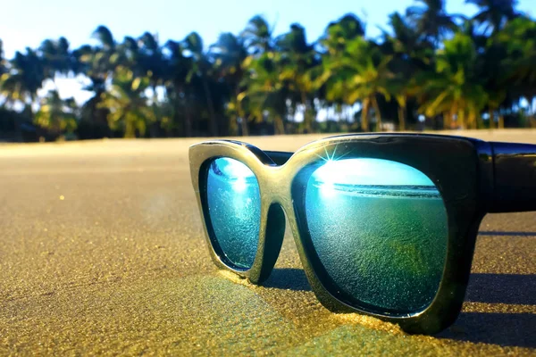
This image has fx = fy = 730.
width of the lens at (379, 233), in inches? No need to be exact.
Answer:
Approx. 2 inches
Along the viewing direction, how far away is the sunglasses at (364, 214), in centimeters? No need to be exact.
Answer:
Approx. 27 centimeters
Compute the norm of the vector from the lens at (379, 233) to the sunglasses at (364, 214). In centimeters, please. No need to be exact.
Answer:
Approx. 1 centimeter
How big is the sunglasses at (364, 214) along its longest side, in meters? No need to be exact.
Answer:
Approx. 0.12 meters
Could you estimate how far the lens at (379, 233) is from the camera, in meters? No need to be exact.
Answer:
Approx. 0.27 meters
